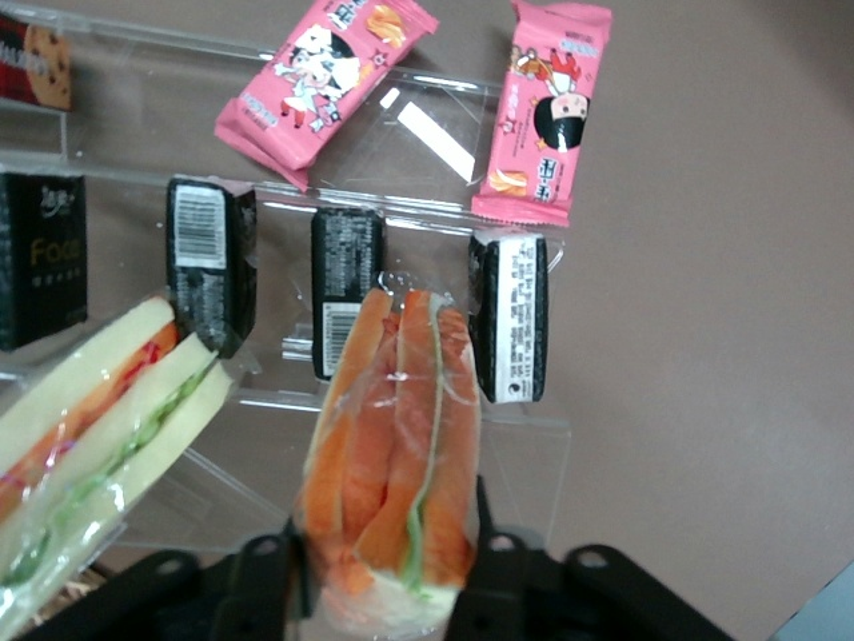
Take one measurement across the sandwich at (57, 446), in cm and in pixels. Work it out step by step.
True size ≈ 4.9 cm
Edges: (12, 405), (127, 510)
Size in pixels = sqrt((127 - 12)^2 + (510 - 405)^2) = 156 px
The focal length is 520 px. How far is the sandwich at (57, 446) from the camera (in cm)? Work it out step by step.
Depth = focal length * true size / size in pixels = 520 * 4.9 / 156 = 16.3 cm
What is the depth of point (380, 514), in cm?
12.1
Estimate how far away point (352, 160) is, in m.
0.338
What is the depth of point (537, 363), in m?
0.228
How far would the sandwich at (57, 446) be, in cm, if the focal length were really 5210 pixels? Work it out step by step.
Depth = focal length * true size / size in pixels = 5210 * 4.9 / 156 = 163.6 cm
